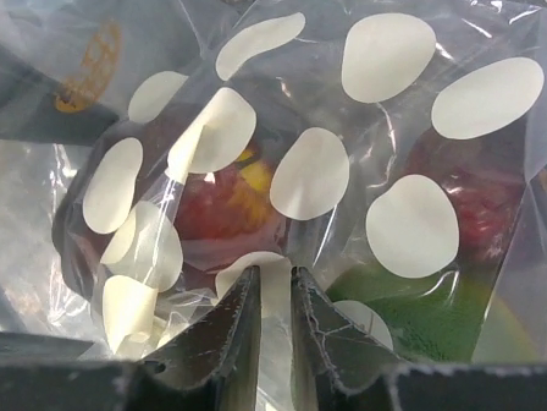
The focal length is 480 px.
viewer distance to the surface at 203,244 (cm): 13.9
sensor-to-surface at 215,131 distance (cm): 14.1
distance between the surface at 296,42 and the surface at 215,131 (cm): 4.5
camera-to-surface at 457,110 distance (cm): 13.5
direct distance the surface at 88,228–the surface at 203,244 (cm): 4.0
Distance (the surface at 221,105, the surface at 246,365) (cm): 7.8
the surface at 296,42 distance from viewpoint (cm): 15.9
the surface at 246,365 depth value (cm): 9.5
